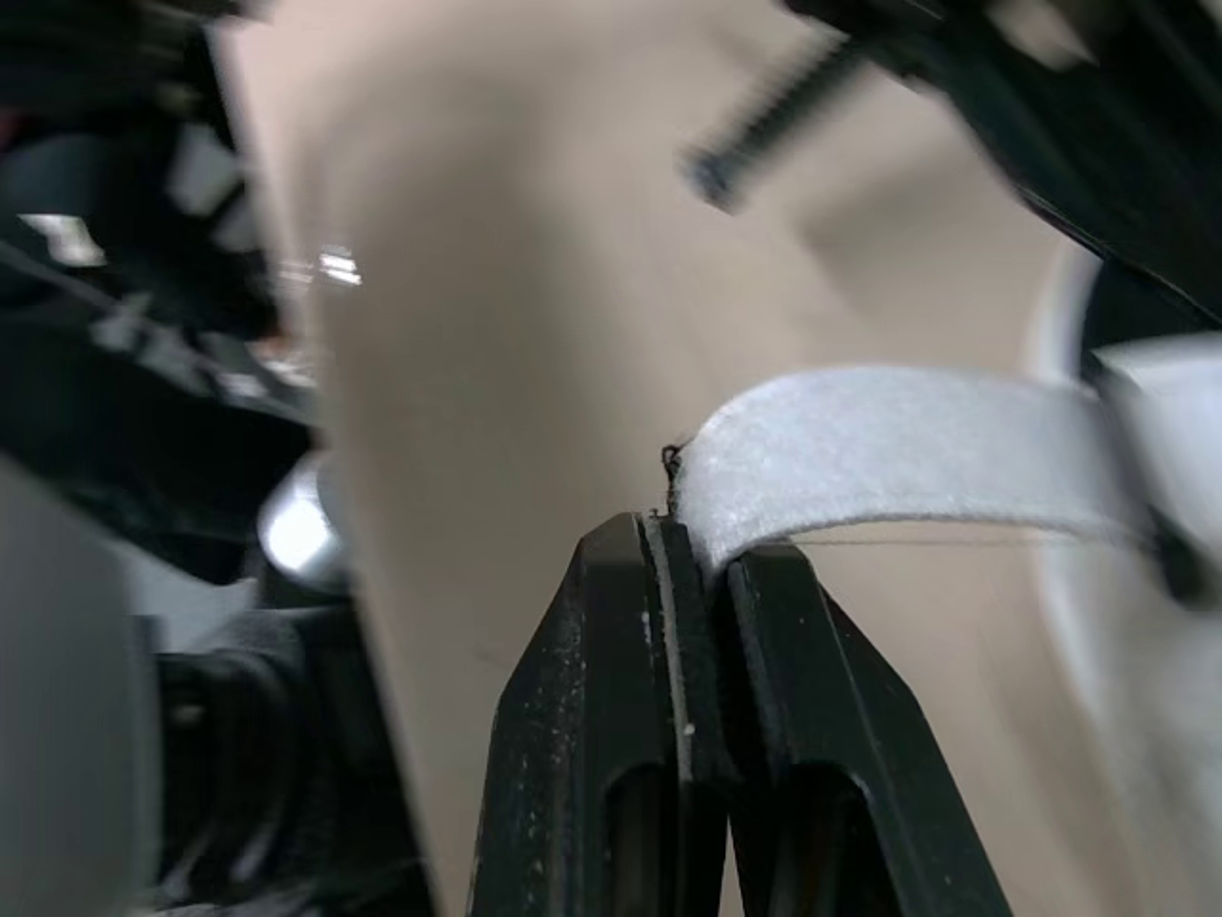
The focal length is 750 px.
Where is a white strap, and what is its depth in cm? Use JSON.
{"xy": [898, 461], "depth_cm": 7.6}
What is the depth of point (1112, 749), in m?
0.11
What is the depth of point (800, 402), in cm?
7.9
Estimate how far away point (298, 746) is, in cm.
25.8
